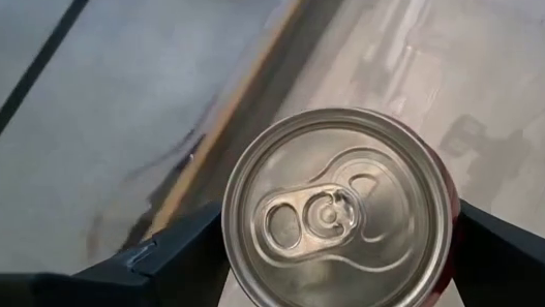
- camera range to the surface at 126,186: 9.6 inches.
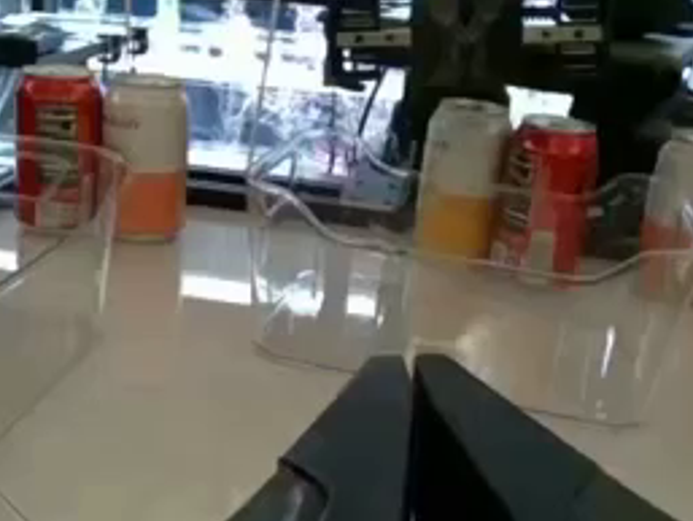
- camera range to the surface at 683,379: 21.1 inches.
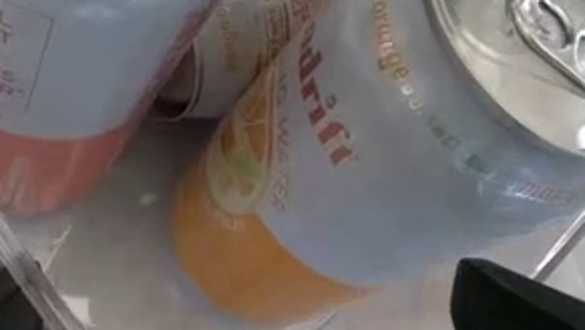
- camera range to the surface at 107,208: 8.0 inches.
